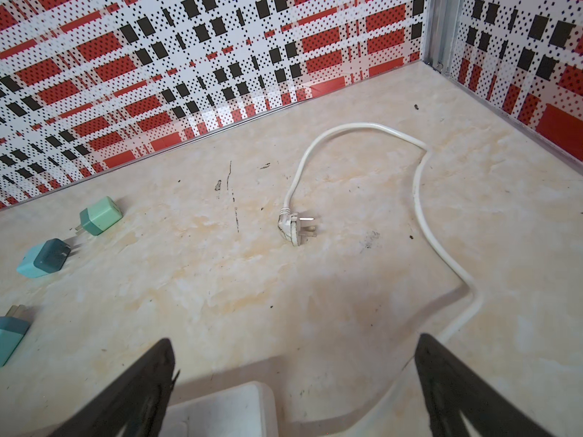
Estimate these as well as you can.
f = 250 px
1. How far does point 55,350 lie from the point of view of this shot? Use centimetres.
27 centimetres.
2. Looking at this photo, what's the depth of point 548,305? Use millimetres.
176 millimetres.
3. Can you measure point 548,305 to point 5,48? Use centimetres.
73 centimetres.
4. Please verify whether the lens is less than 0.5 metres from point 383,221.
Yes.
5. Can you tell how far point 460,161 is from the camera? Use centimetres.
27 centimetres.
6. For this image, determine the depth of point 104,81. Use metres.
0.44 metres.
